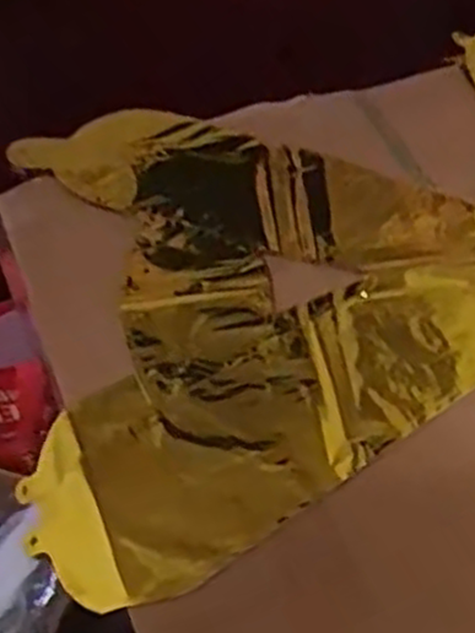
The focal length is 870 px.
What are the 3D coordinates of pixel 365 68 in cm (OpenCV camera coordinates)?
(16.0, -30.6, 110.3)

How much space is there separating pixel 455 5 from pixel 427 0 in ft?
0.148

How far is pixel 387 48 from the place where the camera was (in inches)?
42.08

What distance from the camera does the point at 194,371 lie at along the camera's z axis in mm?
550

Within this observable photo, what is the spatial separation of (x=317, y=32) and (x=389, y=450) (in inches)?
26.22

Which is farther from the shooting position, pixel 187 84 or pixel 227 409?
pixel 187 84

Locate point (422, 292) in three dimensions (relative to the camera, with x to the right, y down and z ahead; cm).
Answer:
(12.4, -1.6, 57.5)

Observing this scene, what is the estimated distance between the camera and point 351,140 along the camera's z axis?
73.3 centimetres

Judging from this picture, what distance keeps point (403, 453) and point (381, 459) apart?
0.014 m

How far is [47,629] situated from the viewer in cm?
97.9

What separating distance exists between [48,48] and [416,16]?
42.7 cm

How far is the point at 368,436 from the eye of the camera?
0.506 metres

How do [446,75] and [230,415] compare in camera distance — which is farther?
[446,75]

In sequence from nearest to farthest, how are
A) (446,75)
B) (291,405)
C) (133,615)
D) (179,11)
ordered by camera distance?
1. (133,615)
2. (291,405)
3. (446,75)
4. (179,11)

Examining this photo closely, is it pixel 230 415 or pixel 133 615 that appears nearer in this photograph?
pixel 133 615

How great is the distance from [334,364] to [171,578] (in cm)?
16.6

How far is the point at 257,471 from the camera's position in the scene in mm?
500

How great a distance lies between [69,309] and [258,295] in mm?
594

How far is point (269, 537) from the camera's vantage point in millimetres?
473

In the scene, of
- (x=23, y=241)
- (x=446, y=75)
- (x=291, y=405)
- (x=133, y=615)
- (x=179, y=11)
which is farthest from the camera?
(x=23, y=241)

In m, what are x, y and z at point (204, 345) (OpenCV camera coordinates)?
(-0.021, 0.019, 0.558)

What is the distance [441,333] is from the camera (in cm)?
55.2

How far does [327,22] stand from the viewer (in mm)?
1021
